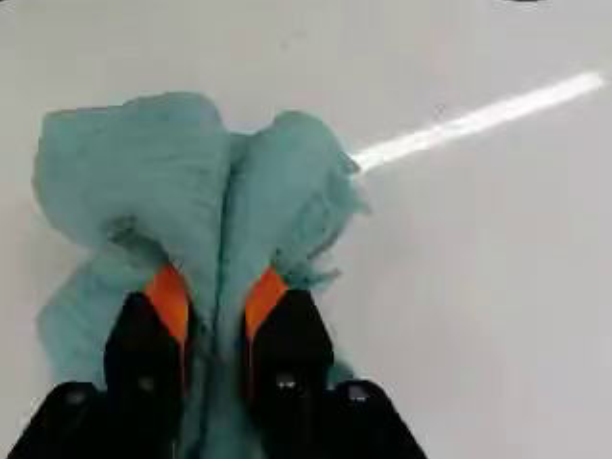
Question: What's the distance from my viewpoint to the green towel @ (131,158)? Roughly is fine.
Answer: The green towel @ (131,158) sits about 14 cm away.

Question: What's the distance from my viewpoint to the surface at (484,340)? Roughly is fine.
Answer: The surface at (484,340) sits about 26 cm away.

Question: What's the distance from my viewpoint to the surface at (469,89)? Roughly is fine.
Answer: The surface at (469,89) sits about 31 cm away.

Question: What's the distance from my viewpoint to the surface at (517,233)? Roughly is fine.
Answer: The surface at (517,233) sits about 28 cm away.

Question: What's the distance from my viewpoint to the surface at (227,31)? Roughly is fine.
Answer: The surface at (227,31) sits about 30 cm away.

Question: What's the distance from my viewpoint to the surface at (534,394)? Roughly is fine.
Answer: The surface at (534,394) sits about 25 cm away.

